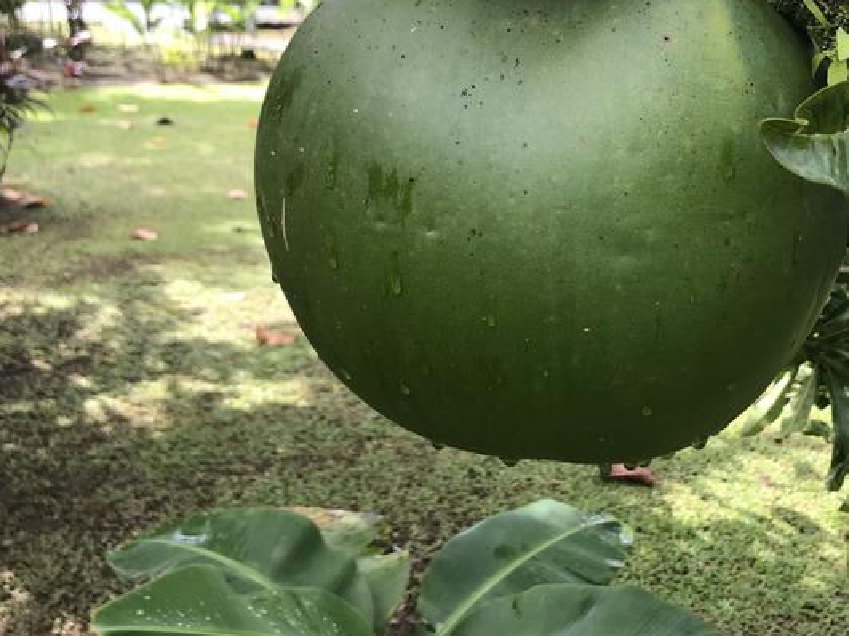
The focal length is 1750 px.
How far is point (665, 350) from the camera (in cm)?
82.4
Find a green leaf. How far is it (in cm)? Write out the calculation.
Location: (250, 553)
Endpoints: (112, 553), (355, 566)
Apparent size = √((355 − 112)² + (566 − 553)²) = 243 px
Actual size ≈ 17.0 cm
Depth = focal length × actual size ÷ apparent size = 1750 × 17.0 ÷ 243 = 122.4 cm
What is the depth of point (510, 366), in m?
0.82
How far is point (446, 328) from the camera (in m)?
0.82
